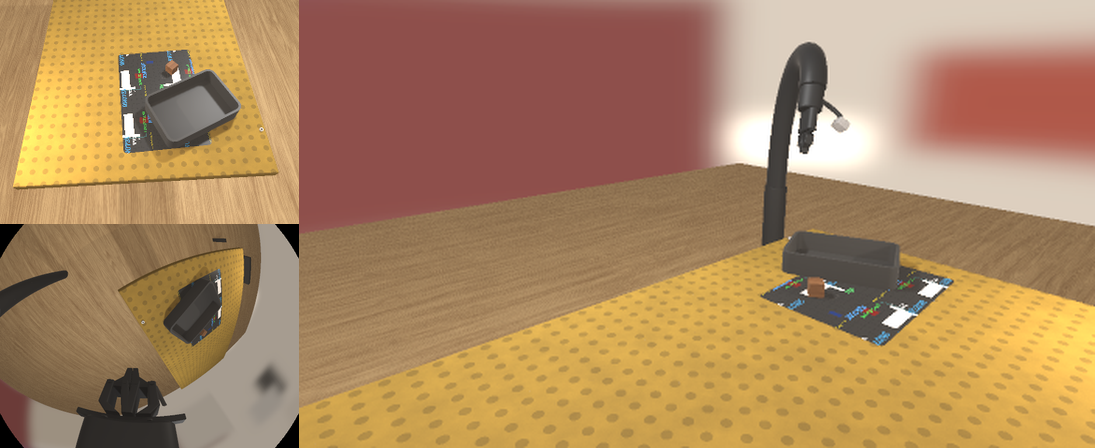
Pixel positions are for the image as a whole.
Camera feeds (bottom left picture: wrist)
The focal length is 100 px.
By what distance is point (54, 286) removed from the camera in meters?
0.666

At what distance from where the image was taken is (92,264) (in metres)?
0.735

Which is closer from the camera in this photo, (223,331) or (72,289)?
(223,331)

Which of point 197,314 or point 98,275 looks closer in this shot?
point 197,314

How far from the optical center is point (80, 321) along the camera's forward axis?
102.5 centimetres

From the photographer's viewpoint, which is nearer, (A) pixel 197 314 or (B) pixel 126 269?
(A) pixel 197 314

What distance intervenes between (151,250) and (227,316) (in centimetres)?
96.1

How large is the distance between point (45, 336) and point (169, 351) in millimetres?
1505

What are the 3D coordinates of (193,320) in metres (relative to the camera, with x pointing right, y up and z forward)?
(0.193, 0.071, 0.435)

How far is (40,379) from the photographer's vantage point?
116.6 centimetres

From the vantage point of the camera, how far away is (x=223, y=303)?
1.510 feet

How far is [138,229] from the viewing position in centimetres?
64.8

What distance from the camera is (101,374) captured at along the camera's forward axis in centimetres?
171.0

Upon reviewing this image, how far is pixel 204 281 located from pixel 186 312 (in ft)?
0.461

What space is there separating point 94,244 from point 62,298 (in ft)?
2.068

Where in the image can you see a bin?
[195, 312]

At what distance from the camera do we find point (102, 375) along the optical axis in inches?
68.35

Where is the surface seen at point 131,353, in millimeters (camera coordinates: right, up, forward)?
(-296, -287, 1653)
